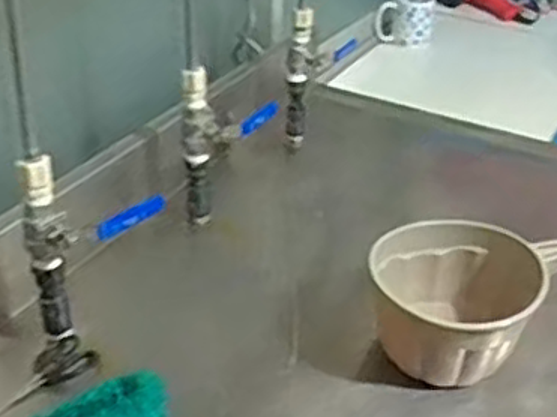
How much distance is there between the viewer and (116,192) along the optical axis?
3.522 ft

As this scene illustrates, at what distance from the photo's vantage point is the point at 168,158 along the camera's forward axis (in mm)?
1051

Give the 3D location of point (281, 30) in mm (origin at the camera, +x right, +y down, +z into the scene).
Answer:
(7, -275, 1298)

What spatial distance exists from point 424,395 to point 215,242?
1.199 ft

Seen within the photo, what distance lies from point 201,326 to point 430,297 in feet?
1.106

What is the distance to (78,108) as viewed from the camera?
1.067 meters

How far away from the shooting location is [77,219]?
1084 mm

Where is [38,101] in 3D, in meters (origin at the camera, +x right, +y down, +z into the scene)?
(-0.291, -0.132, 1.069)

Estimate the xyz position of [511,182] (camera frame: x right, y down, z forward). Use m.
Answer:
(0.357, -0.040, 1.243)

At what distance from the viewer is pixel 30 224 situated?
0.776 metres

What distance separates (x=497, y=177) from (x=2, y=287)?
2.395 feet

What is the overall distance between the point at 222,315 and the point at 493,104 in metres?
0.822

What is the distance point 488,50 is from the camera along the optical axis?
168.1 cm

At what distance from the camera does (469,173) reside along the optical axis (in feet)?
4.192

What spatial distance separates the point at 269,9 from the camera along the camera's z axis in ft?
4.220

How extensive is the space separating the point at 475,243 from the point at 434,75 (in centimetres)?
81.6

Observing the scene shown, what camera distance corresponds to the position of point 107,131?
3.533 feet

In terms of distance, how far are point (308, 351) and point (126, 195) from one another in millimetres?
379
